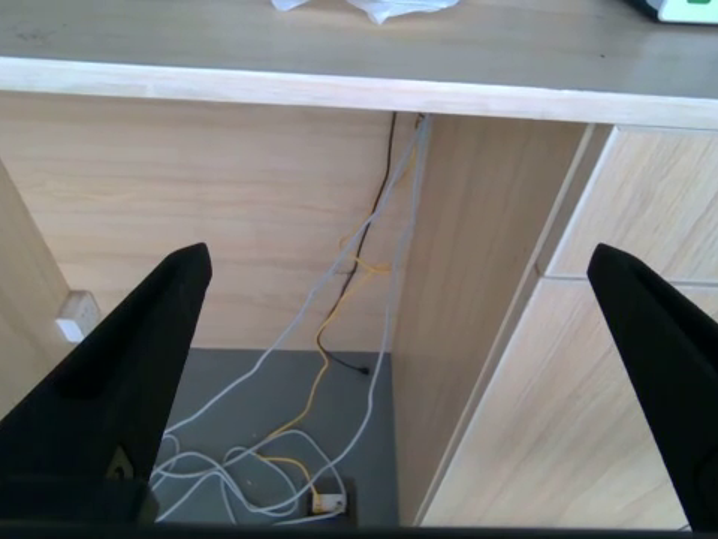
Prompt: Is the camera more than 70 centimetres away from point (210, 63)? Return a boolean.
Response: False

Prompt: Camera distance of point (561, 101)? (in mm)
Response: Its depth is about 289 millimetres.

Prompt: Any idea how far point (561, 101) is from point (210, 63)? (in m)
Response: Roughly 0.205 metres.

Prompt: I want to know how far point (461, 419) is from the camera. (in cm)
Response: Estimated at 58.5 centimetres.

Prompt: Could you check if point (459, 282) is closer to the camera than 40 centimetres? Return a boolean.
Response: False

